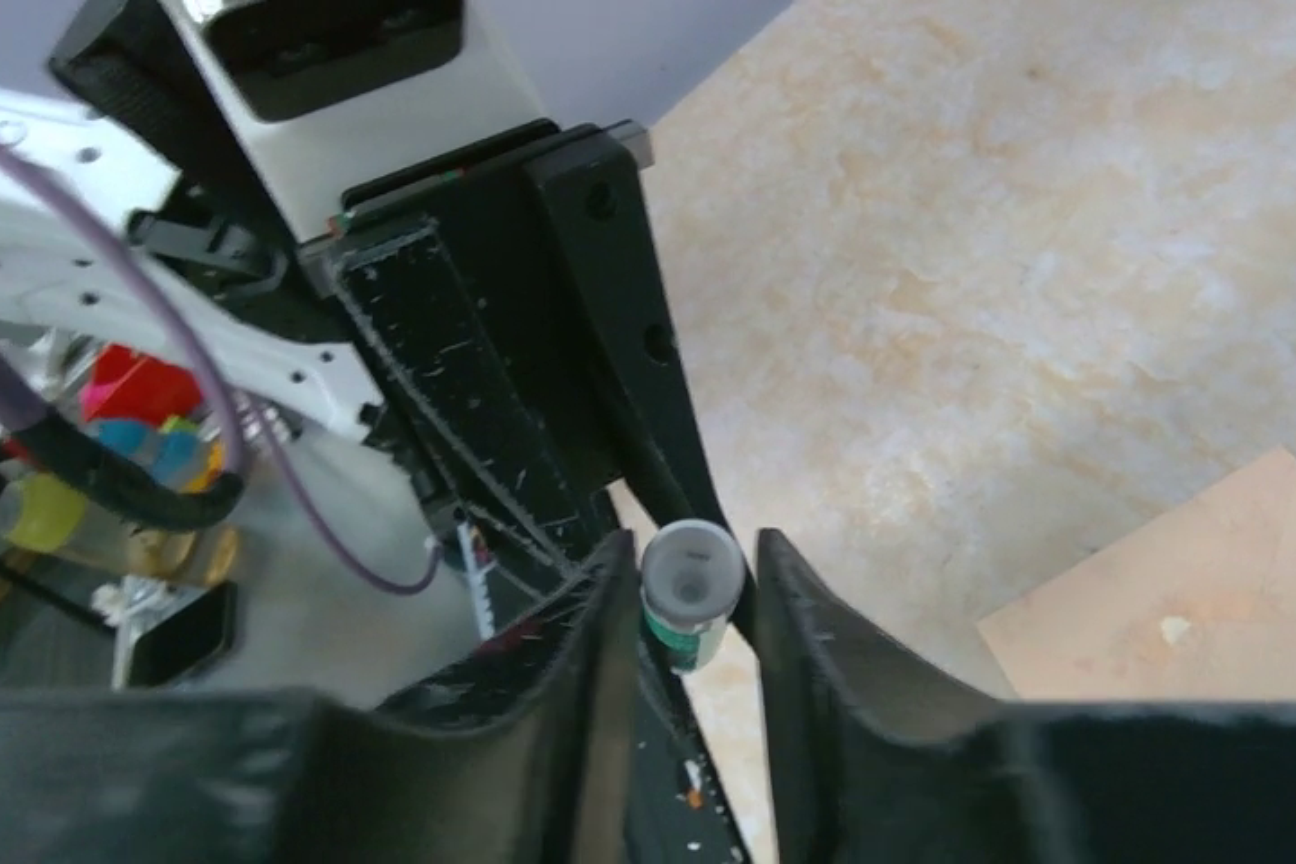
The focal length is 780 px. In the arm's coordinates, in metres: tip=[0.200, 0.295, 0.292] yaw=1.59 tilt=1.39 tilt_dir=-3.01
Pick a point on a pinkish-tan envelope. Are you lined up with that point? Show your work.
Pinkish-tan envelope: pixel (1250, 602)
Going straight down, the gripper lands at: (997, 725)
Offset right in the picture ≈ 0.115 m
Offset up in the picture ≈ 0.043 m
Picture right, in the arm's axes = (cos(yaw), sin(yaw)) = (cos(1.59), sin(1.59)) = (-0.019, 1.000)
Picture up, in the arm's axes = (-sin(yaw), cos(yaw)) = (-1.000, -0.019)
Move = offset right × picture right + offset up × picture up = 0.115 × (-0.019, 1.000) + 0.043 × (-1.000, -0.019) = (-0.045, 0.114) m
New position = tip + move = (0.200, 0.295) + (-0.045, 0.114) = (0.155, 0.409) m
Distance to move = √((-0.045)² + 0.114²) = 0.123 m
Lined up (within 0.02 m)? 0.123 ≥ 0.02, so no
